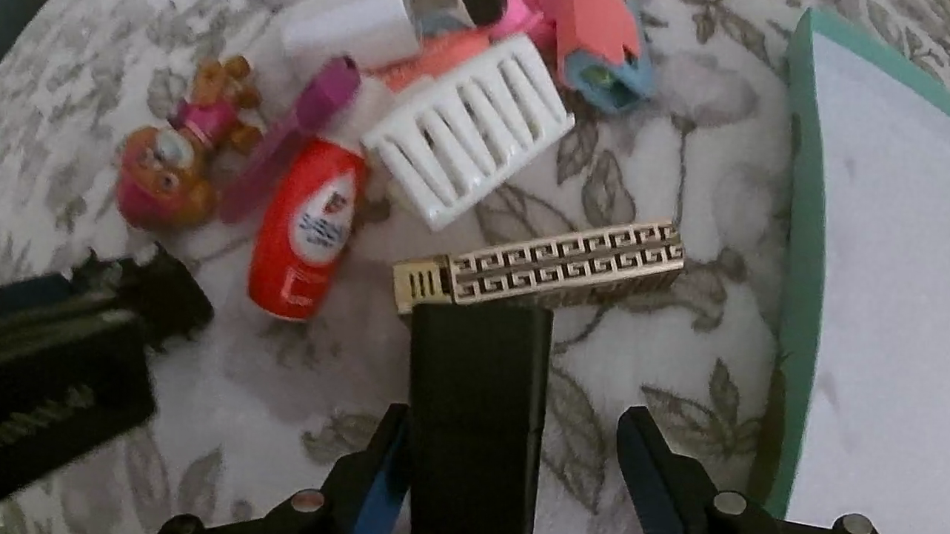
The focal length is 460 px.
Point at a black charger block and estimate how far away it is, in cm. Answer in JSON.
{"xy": [477, 409], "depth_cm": 8.7}
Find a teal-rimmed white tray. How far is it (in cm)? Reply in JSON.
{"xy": [799, 217], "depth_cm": 12.9}
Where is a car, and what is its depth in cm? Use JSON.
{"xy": [607, 25], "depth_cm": 13.3}
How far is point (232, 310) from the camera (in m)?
0.136
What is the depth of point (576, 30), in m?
0.127
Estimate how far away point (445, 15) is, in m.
0.148
